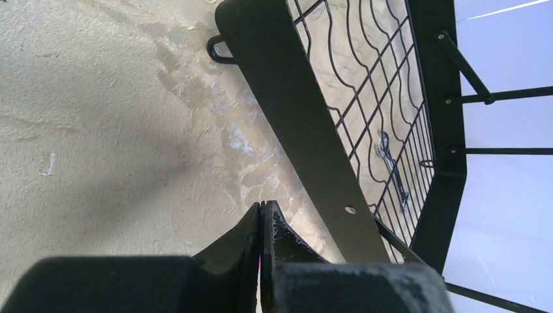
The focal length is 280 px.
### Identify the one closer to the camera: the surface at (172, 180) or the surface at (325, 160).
the surface at (172, 180)

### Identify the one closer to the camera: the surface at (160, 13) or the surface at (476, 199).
the surface at (160, 13)

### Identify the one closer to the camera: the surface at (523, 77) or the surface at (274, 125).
the surface at (274, 125)

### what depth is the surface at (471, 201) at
around 611 mm

